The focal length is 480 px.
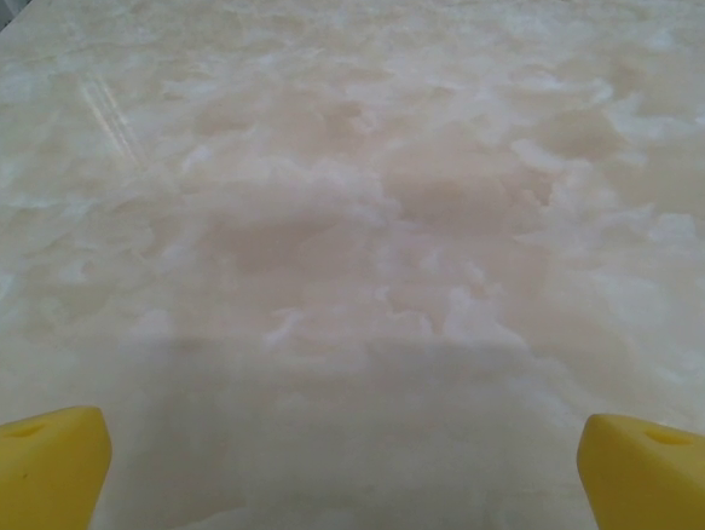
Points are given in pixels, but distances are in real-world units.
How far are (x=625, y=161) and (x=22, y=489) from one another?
0.764 feet

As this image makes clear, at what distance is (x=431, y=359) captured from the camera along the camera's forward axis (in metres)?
0.159

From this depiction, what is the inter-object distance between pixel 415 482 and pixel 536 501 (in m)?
0.033

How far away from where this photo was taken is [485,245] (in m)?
0.186

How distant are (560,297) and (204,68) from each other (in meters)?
0.227

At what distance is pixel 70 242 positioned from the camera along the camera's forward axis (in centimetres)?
19.7

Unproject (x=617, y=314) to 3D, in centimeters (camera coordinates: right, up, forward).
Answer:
(9.1, -1.7, 16.6)

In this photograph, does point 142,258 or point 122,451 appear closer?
point 122,451

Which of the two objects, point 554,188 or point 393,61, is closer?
point 554,188

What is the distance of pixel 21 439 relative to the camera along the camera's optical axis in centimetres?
7.5

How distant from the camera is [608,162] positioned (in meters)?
0.210

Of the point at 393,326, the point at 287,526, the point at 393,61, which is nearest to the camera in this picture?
the point at 287,526

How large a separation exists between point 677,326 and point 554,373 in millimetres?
48

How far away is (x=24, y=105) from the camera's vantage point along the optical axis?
260mm

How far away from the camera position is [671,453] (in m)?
0.076

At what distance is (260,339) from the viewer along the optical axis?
6.53 inches

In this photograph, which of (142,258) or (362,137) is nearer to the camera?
(142,258)

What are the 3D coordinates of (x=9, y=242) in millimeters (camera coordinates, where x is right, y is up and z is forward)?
(-148, 10, 199)

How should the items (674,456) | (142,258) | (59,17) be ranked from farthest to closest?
(59,17) → (142,258) → (674,456)

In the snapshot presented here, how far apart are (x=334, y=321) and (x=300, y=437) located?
42 mm

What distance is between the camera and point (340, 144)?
0.226 m

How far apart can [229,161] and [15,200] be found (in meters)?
0.101

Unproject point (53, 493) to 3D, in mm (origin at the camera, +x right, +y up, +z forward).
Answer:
(-50, -38, 78)
